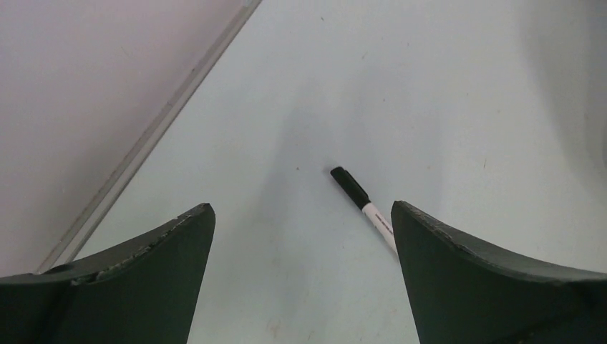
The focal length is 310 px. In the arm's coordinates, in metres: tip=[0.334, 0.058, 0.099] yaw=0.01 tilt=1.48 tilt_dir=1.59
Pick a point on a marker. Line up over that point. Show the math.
Marker: at (342, 175)
Spot straight below the gripper: (313, 272)
Error right in the picture: about 0.027 m
Error up in the picture: about 0.078 m
Picture right, in the arm's axes = (cos(yaw), sin(yaw)) = (cos(0.01), sin(0.01)) = (1.000, 0.010)
Picture up, in the arm's axes = (-sin(yaw), cos(yaw)) = (-0.010, 1.000)
Move = error right * picture right + error up * picture up = 0.027 * (1.000, 0.010) + 0.078 * (-0.010, 1.000) = (0.026, 0.078) m
Goal = tip + move = (0.334, 0.058) + (0.026, 0.078) = (0.360, 0.136) m
Length of the move = sqrt(0.026^2 + 0.078^2) = 0.082 m
Lined up before the move (within 0.02 m)? 0.082 >= 0.02, so no
